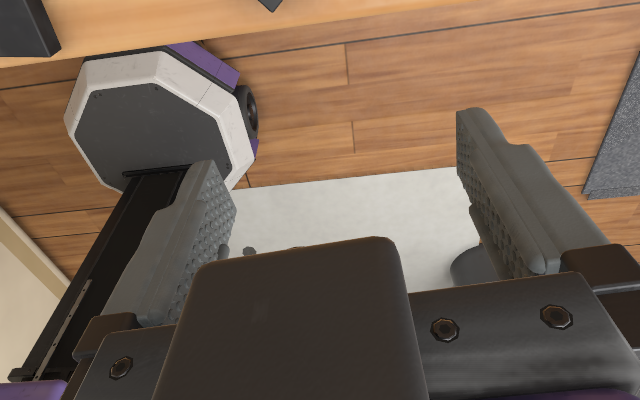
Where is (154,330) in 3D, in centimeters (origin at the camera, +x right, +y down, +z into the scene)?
(-3.4, 2.7, 8.0)

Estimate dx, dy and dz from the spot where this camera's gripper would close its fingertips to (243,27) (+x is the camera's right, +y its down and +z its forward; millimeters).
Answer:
(-79, -150, 210)

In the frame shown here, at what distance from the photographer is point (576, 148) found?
1.361 metres

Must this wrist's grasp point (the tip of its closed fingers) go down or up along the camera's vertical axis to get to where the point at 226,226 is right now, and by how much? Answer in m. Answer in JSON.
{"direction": "down", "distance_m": 0.025}

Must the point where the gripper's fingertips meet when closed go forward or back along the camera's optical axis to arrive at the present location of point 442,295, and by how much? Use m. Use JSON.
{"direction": "back", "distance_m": 0.087}

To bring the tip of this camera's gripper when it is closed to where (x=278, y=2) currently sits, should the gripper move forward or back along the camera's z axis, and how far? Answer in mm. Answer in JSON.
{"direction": "forward", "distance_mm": 169}

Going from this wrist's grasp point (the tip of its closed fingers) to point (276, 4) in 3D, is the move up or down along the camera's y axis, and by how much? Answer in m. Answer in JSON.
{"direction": "up", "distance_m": 0.151}

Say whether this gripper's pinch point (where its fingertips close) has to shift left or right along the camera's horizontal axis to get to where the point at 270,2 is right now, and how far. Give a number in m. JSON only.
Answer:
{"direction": "left", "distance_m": 0.048}

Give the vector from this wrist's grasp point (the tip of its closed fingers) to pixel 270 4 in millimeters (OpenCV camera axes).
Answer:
(-48, -151, 170)

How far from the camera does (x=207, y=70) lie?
1015mm

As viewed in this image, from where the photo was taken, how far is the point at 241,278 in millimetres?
55

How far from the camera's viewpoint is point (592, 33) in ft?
3.612

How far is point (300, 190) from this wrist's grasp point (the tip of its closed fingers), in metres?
1.322

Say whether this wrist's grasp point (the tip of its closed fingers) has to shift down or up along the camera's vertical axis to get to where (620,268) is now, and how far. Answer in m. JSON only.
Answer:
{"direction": "down", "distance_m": 0.028}

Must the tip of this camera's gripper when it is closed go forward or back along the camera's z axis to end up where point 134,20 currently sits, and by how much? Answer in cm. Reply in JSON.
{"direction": "forward", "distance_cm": 20.5}

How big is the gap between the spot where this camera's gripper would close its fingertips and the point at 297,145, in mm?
1211

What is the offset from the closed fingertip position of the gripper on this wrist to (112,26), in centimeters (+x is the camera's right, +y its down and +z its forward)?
(-20.3, -15.0, 20.8)
